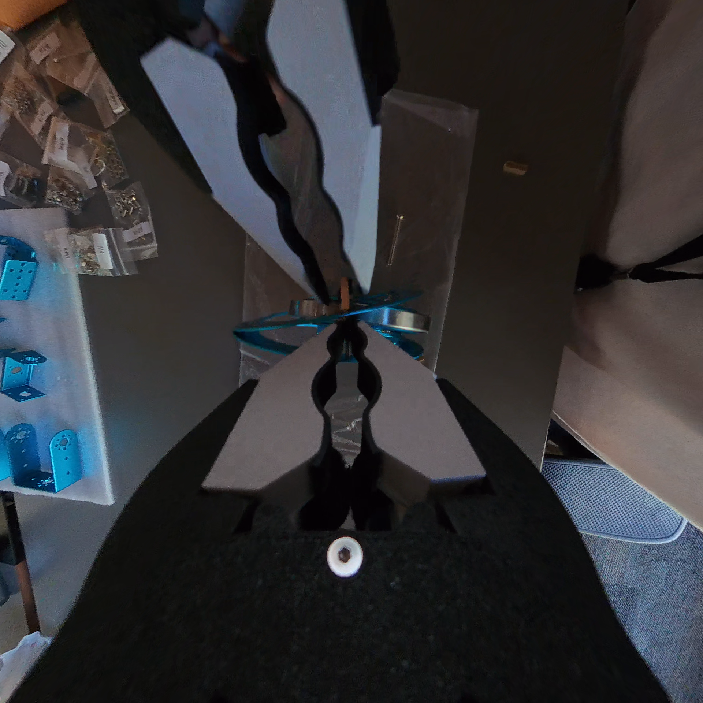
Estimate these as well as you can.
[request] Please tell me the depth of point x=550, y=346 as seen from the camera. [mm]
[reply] 229 mm.
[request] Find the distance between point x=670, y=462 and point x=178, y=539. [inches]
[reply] 11.2 in.
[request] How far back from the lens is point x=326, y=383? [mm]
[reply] 103 mm.
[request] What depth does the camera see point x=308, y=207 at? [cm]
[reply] 24.0 cm.
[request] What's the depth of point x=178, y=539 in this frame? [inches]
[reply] 2.2 in.
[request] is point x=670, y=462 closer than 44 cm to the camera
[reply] Yes.
